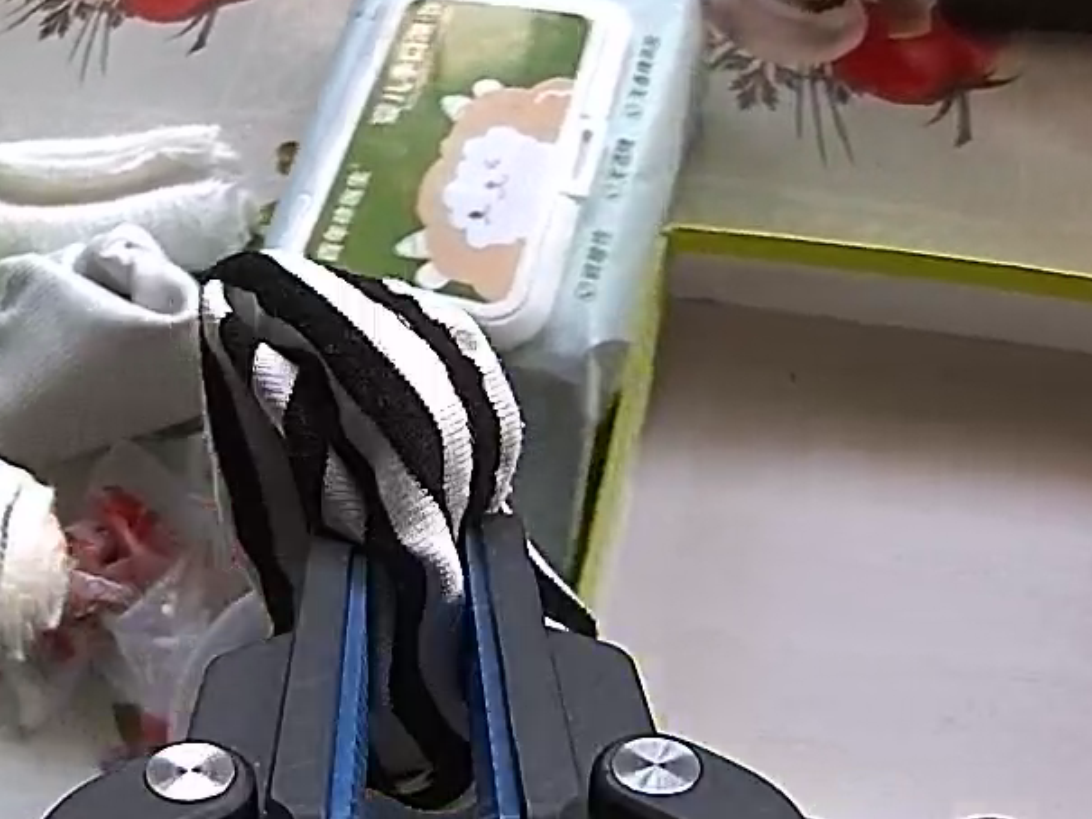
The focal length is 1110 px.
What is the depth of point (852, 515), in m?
0.25
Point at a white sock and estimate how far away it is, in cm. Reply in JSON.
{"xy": [78, 345], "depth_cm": 27.0}
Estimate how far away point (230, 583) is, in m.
0.27
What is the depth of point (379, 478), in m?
0.11
